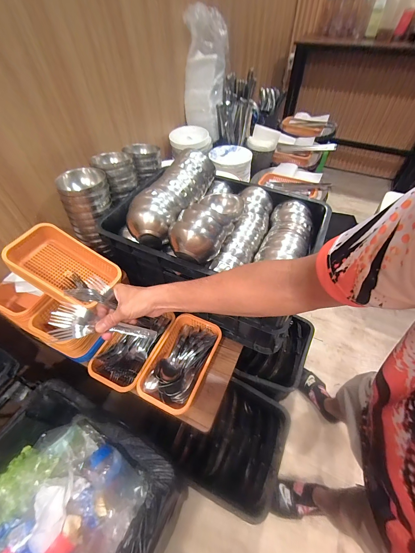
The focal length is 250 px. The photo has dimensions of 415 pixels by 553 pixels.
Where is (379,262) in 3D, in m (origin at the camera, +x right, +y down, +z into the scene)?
(0.172, -0.014, 0.247)

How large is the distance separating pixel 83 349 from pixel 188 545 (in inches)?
38.10

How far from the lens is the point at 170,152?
1057 mm

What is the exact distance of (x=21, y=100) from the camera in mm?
541

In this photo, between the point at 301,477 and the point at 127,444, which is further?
the point at 301,477

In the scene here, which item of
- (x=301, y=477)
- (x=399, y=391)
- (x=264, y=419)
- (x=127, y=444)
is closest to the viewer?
(x=399, y=391)

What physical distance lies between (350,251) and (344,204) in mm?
2130

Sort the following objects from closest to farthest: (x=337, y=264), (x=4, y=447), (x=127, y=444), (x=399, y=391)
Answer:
(x=337, y=264) → (x=399, y=391) → (x=127, y=444) → (x=4, y=447)

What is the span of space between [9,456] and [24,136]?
798 mm

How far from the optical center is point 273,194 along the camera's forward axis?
2.255 feet

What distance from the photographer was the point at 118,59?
2.400 ft

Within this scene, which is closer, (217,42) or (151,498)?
(151,498)

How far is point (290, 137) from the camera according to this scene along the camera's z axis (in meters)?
1.301

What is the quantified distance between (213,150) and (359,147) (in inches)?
66.20

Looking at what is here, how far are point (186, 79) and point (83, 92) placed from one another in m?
0.560

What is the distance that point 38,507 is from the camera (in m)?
0.535

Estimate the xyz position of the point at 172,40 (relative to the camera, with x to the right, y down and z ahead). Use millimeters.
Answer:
(-129, -868, 912)

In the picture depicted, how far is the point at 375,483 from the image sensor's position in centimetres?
45.6

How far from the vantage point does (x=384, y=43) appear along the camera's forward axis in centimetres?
156.0

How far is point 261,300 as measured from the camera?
1.280ft

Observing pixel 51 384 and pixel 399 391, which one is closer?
pixel 399 391

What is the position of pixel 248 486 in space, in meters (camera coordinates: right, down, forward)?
(0.139, 0.707, 0.834)

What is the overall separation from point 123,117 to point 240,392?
108.3 centimetres
